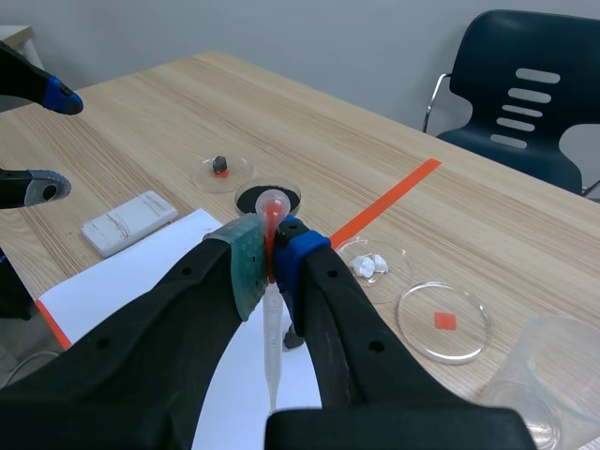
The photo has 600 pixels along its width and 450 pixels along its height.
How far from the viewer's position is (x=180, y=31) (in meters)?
1.228

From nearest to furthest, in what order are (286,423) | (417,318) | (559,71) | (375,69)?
1. (286,423)
2. (417,318)
3. (559,71)
4. (375,69)

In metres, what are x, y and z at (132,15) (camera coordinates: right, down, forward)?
(-0.589, -0.705, 1.230)

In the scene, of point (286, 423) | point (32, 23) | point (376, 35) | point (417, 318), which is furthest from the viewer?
point (32, 23)

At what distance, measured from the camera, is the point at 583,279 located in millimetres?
415

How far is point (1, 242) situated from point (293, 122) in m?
0.469

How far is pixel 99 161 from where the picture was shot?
57.4 cm

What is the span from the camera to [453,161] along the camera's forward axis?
1.925 ft

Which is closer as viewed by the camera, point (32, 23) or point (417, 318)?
point (417, 318)

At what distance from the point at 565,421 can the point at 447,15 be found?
3.597 ft

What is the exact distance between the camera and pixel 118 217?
463 mm

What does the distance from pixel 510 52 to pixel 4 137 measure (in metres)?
1.174

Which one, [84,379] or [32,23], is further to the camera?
[32,23]

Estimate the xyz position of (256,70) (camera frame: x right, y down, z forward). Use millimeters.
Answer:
(-115, -353, 847)

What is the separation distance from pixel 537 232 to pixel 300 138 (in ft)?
1.259

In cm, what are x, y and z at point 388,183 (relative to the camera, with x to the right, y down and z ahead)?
(12.2, -5.8, 54.3)

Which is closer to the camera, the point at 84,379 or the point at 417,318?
the point at 84,379

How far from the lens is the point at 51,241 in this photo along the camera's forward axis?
1.473 feet

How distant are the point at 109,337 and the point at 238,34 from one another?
4.319 feet

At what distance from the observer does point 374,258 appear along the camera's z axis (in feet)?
1.384

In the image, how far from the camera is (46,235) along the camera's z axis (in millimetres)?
456

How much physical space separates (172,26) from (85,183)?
924mm

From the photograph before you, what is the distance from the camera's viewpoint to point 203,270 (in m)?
0.088
